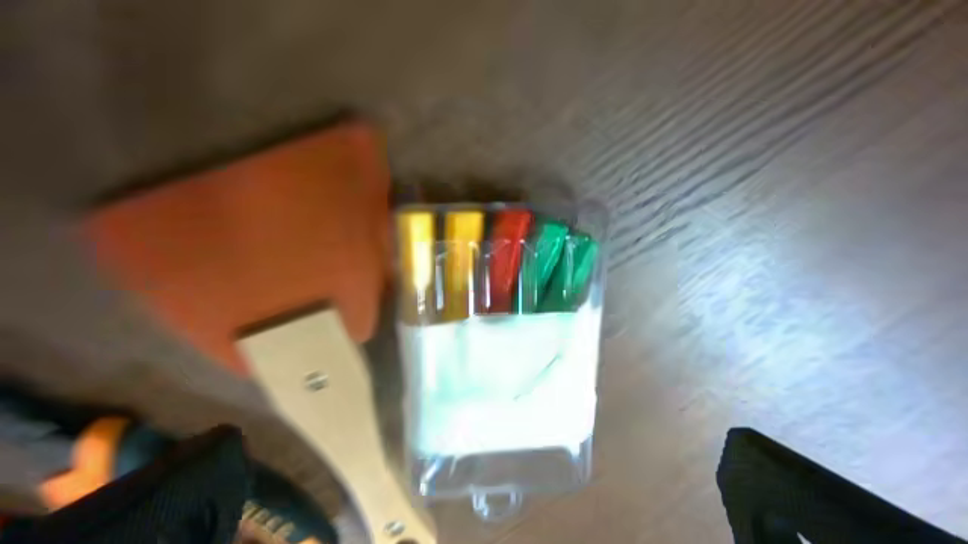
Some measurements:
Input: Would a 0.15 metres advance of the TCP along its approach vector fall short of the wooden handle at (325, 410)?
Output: No
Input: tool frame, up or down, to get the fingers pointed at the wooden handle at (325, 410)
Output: Down
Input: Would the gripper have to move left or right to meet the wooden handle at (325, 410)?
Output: left
